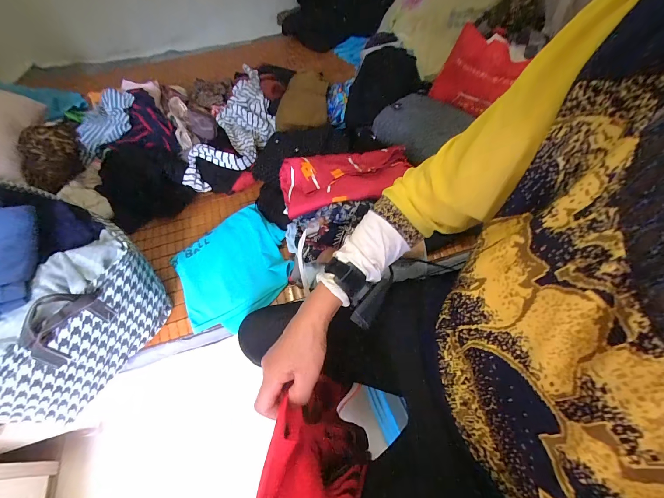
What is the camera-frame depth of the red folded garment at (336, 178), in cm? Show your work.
Edges: (281, 191), (407, 160)
Real size parallel to the image plane ≈ 24.9 cm
Size in pixels = √((407 - 281)² + (191 - 160)²) = 130 px
Focal length ≈ 300 px
Depth = focal length × real size / size in pixels = 300 × 24.9 / 130 = 57.5 cm
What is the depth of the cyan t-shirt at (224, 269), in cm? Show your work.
Edges: (184, 304), (285, 231)
Real size parallel to the image plane ≈ 27.0 cm
Size in pixels = √((285 - 184)² + (304 - 231)²) = 125 px
Depth = focal length × real size / size in pixels = 300 × 27.0 / 125 = 64.8 cm
